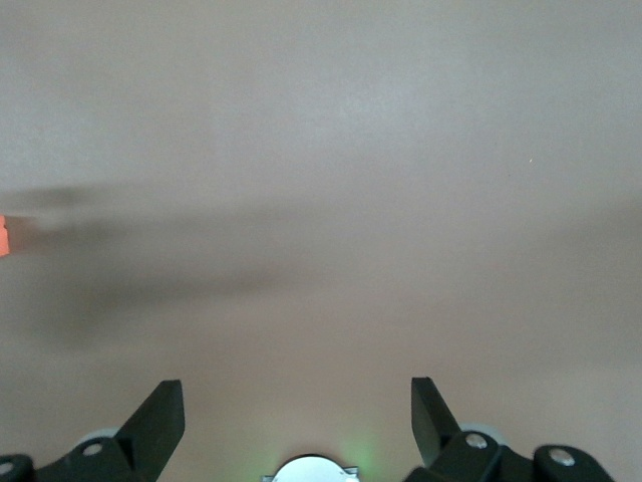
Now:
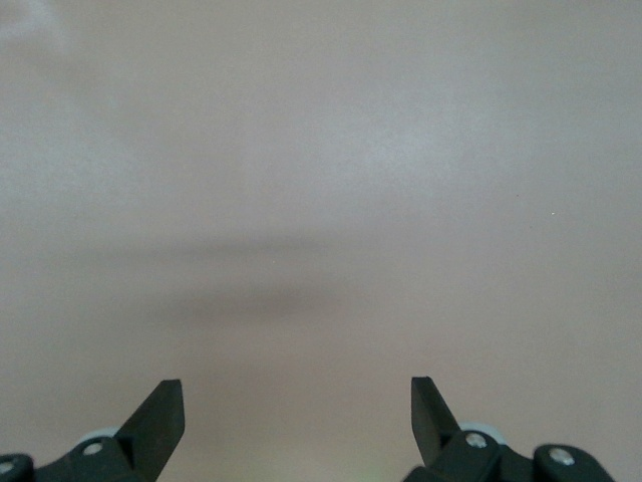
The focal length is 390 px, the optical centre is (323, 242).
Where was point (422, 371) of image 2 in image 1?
[407, 325]
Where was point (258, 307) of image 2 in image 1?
[238, 274]
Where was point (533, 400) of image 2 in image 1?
[514, 344]
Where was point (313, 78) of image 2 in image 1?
[279, 27]
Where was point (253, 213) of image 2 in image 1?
[225, 176]
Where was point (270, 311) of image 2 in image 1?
[251, 277]
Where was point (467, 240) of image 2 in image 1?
[447, 192]
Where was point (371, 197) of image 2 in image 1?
[348, 153]
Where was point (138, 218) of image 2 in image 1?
[103, 189]
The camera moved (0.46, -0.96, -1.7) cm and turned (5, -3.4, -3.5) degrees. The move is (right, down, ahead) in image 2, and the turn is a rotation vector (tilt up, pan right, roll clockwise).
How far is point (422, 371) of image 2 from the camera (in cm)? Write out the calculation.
Match in image 1: (407, 325)
Lens distortion: small
Without the rotation = (407, 325) rotated by (-5, 3.4, 3.5) degrees = (427, 369)
Disparity in x = 427 − 422 = 5 px, too small to triangulate
Depth by eye ≈ 68.0 cm
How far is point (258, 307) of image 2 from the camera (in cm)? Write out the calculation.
Match in image 1: (238, 274)
Lens distortion: small
Without the rotation = (238, 274) rotated by (-5, 3.4, 3.5) degrees = (258, 303)
Disparity in y = 303 − 307 = -4 px, too small to triangulate
Depth by eye ≈ 67.5 cm
